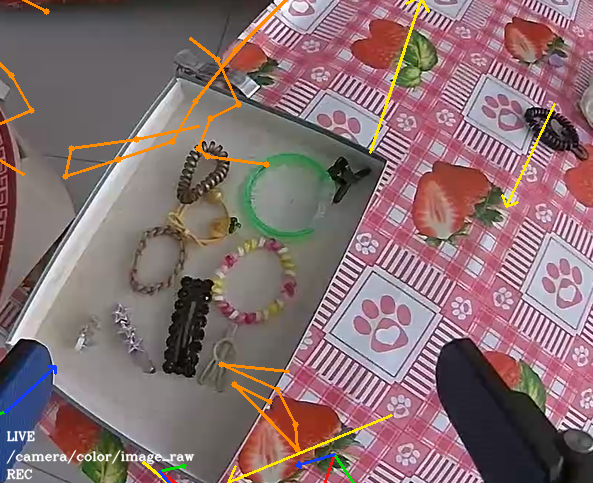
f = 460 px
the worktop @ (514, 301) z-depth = 364 mm
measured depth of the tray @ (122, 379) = 344 mm
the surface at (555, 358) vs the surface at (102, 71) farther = The surface at (102, 71)
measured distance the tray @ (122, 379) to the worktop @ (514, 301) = 337 mm
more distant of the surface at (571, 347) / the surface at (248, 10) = The surface at (248, 10)
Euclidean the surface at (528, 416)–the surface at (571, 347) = 338 mm
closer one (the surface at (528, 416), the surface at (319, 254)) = The surface at (528, 416)
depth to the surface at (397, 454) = 331 mm
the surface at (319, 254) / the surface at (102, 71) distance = 1005 mm
